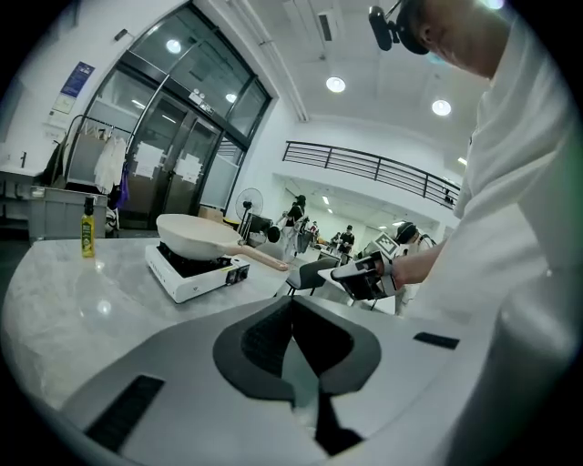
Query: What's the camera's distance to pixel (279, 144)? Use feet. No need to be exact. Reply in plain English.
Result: About 13 feet from the camera.
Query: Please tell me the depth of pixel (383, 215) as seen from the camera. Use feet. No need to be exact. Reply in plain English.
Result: Depth: 15 feet.
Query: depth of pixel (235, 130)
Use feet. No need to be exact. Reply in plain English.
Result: Maybe 9 feet.
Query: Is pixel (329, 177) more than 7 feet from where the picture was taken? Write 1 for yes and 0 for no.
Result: 1
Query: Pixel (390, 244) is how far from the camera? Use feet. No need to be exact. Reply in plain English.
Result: 1 foot from the camera.
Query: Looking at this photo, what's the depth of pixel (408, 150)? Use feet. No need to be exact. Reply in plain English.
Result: Looks like 10 feet.
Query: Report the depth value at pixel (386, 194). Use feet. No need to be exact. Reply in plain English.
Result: 11 feet from the camera.
